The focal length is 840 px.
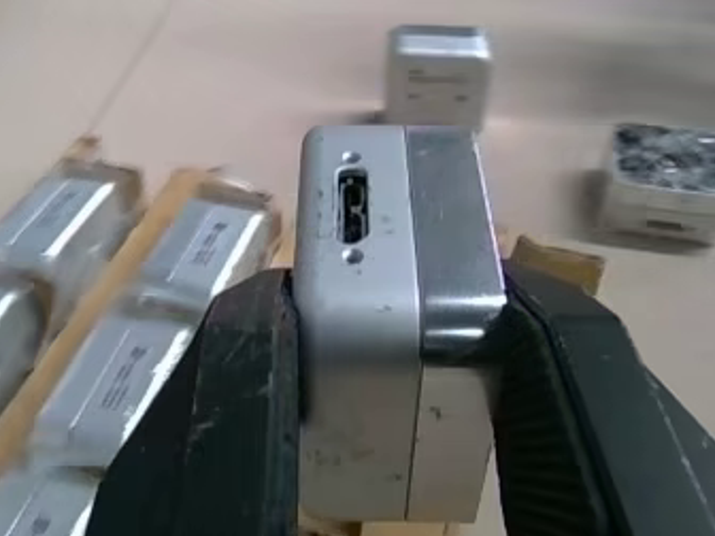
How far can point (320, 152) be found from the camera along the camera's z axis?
0.329 feet

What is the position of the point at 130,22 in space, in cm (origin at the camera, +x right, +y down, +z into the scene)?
(-11.2, -12.2, 40.8)

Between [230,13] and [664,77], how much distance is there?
0.685 feet

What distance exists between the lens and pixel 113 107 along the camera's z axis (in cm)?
35.2

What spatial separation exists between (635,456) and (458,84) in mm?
270

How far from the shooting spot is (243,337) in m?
0.079

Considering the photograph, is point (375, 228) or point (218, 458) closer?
point (218, 458)

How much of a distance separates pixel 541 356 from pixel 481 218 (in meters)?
0.021

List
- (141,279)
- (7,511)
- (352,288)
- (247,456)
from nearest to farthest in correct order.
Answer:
(247,456), (352,288), (7,511), (141,279)

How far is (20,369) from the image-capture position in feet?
0.644

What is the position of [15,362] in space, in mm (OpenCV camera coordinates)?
(-80, 22, 195)

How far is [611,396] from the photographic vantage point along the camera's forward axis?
2.78 inches

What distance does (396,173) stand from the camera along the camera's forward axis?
0.096 metres

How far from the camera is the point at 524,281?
9.0 cm

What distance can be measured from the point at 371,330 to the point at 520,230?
22.3 centimetres

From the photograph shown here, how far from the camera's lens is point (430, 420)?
0.091 meters

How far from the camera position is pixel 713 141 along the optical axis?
0.302 meters

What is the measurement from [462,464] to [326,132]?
0.042 metres

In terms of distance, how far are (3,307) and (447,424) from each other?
0.461ft

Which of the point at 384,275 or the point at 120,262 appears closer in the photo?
the point at 384,275

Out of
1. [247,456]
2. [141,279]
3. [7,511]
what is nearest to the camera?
[247,456]

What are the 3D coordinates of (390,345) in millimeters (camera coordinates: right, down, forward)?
(3, 8, 84)

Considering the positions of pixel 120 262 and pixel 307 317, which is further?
pixel 120 262
